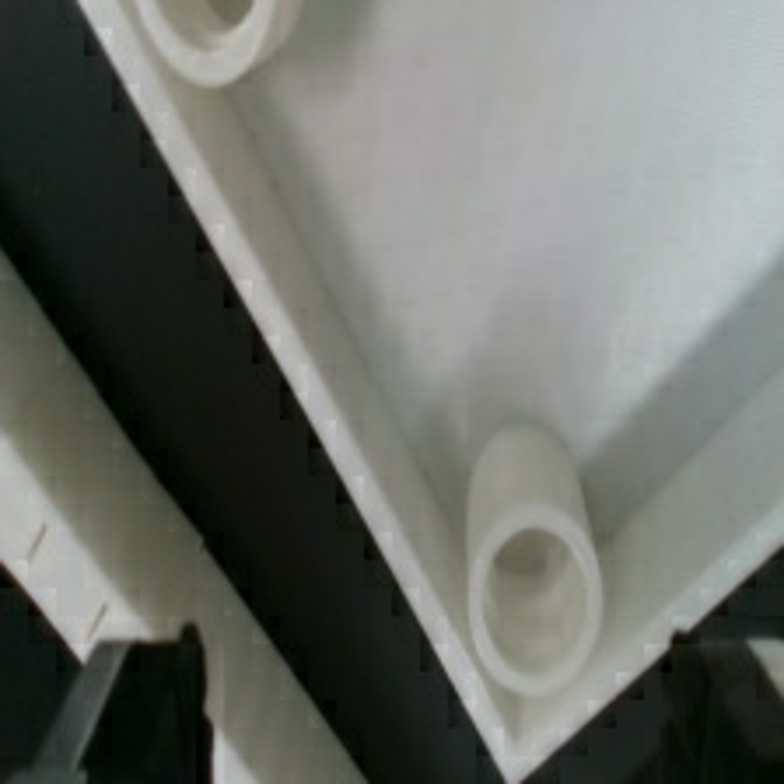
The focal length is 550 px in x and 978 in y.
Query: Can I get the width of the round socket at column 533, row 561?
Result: Around 0.031 m.
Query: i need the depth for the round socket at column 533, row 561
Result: Around 0.164 m.
